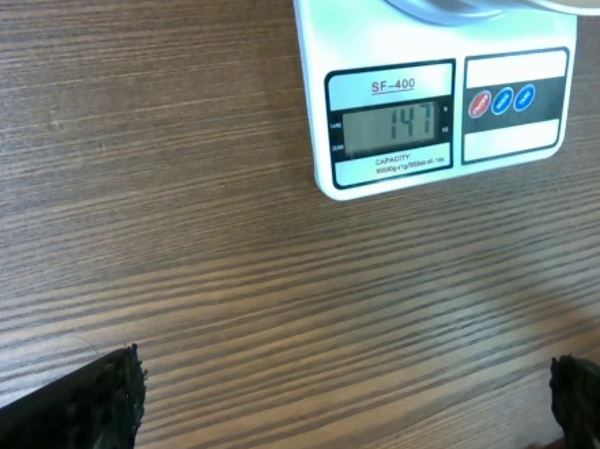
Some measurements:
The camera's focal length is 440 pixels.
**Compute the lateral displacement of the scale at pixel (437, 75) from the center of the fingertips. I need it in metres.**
Right by 0.04 m.

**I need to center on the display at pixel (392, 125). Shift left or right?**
Right.

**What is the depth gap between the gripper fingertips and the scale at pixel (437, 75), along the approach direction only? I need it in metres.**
About 0.15 m.

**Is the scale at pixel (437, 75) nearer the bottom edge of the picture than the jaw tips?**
No.

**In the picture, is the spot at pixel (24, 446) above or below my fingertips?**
Below.

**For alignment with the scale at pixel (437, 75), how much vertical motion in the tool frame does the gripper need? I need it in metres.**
Up by 0.04 m.

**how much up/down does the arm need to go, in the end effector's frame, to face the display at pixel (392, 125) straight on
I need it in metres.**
Up by 0.02 m.

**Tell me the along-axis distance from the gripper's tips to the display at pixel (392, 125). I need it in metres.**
About 0.14 m.

